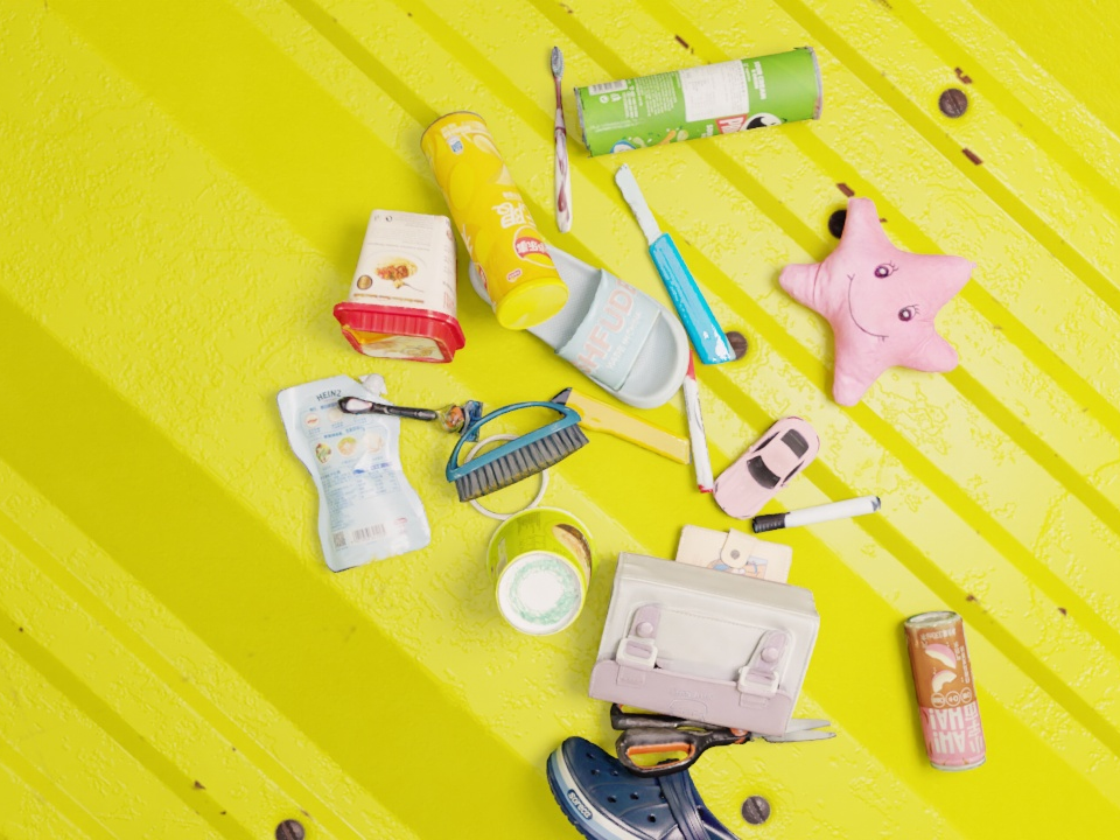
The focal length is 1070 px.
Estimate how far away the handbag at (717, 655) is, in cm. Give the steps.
Opposite edges: (603, 624), (808, 665)
Real size across the view: about 20.1 cm
Size in pixels = sqrt((808 - 603)^2 + (665 - 624)^2) = 209 px
Distance = focal length * real size / size in pixels = 1070 * 20.1 / 209 = 102.9 cm
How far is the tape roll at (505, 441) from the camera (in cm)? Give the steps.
Opposite edges: (503, 433), (503, 521)
Real size across the view: about 8.9 cm
Size in pixels = 521 - 433 = 88 px
Distance = focal length * real size / size in pixels = 1070 * 8.9 / 88 = 108.2 cm
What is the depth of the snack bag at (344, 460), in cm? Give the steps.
Opposite edges: (329, 378), (380, 560)
Real size across the view: about 18.8 cm
Size in pixels = sqrt((380 - 329)^2 + (560 - 378)^2) = 189 px
Distance = focal length * real size / size in pixels = 1070 * 18.8 / 189 = 106.4 cm
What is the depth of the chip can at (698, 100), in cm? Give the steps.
Opposite edges: (578, 122), (822, 80)
Real size across the view: about 24.2 cm
Size in pixels = sqrt((822 - 578)^2 + (122 - 80)^2) = 248 px
Distance = focal length * real size / size in pixels = 1070 * 24.2 / 248 = 104.4 cm
